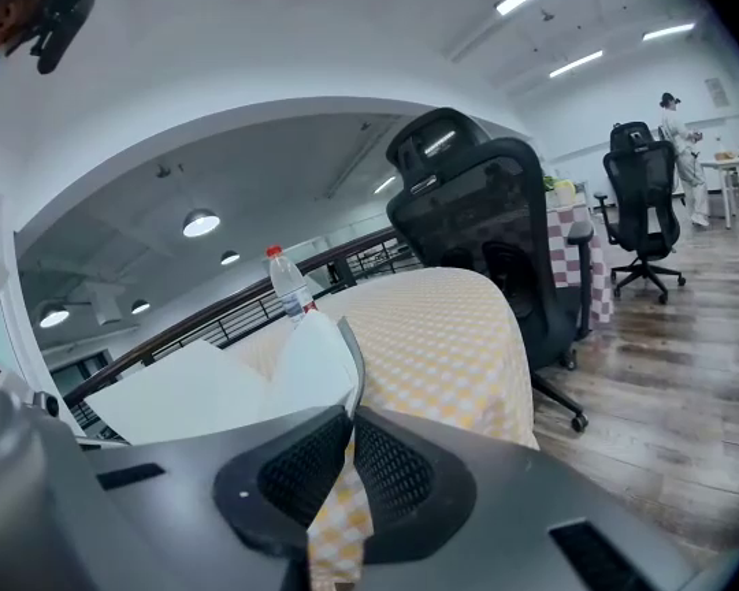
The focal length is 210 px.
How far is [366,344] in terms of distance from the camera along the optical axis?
1.087 ft

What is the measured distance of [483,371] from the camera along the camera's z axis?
0.585ft

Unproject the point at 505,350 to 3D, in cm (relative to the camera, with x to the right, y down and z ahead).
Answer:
(14.3, 5.6, 19.3)

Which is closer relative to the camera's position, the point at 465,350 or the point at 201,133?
the point at 465,350

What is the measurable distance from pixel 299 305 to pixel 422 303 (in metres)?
0.249

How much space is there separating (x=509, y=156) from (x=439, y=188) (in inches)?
7.43

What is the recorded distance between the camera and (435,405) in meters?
0.162

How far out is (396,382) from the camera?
0.695 ft

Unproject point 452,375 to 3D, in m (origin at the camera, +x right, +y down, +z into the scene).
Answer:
(0.083, 0.078, 0.190)

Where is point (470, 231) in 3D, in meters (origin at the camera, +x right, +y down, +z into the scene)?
(0.289, -0.182, 0.558)

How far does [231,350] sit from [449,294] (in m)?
0.811

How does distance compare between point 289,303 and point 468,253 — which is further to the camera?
point 468,253

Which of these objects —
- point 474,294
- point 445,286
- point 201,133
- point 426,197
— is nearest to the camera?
point 474,294

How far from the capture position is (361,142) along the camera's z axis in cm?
409.1

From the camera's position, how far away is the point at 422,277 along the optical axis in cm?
63.2

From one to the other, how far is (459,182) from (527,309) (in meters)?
0.402

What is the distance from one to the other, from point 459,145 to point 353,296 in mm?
574

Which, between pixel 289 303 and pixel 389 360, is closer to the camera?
pixel 389 360

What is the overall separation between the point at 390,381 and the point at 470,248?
53.6 centimetres

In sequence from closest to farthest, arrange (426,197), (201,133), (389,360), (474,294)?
1. (389,360)
2. (474,294)
3. (426,197)
4. (201,133)

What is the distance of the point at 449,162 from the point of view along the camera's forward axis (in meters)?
0.440

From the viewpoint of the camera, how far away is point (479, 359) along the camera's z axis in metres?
0.196

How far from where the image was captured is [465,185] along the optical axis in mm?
453
